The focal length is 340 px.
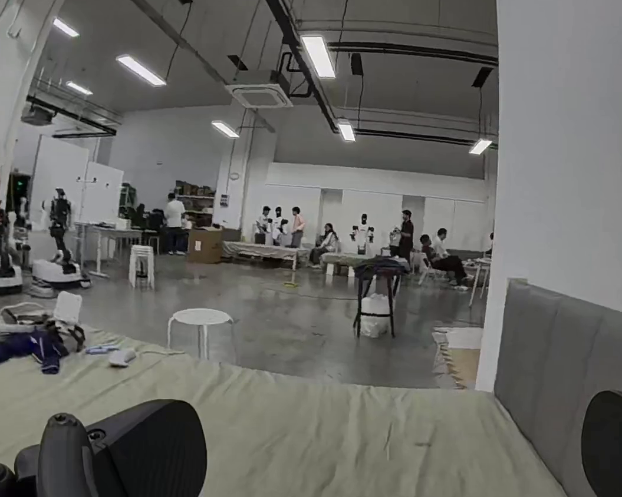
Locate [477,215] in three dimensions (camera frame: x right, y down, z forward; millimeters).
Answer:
(4370, -859, 8049)

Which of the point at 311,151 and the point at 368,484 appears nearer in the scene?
the point at 368,484

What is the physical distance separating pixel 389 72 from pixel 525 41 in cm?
791.6

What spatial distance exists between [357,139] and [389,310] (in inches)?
264.64

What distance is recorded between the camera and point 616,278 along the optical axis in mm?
443

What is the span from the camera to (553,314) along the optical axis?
1.954ft

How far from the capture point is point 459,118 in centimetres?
905.6

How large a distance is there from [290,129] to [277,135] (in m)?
0.397

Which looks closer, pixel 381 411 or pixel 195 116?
pixel 381 411

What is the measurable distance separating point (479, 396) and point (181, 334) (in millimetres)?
2527

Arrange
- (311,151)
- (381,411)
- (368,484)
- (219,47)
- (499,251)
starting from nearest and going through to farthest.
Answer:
(368,484) → (381,411) → (499,251) → (219,47) → (311,151)

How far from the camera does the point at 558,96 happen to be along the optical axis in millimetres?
723

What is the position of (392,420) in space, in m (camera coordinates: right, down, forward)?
(0.193, 0.457, 0.796)

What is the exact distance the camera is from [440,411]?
32.55 inches

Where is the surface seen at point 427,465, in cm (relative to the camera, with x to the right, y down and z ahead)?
(21.8, 46.7, 58.8)

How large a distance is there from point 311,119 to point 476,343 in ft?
25.818

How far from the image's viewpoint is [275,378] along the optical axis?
3.424 ft

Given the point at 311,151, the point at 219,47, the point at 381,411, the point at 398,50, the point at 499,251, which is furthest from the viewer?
the point at 311,151

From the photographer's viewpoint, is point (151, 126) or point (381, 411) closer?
point (381, 411)

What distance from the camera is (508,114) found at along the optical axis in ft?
3.890

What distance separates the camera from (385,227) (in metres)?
8.538

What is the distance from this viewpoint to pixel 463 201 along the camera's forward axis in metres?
8.137

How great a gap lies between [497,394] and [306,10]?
7.188 m
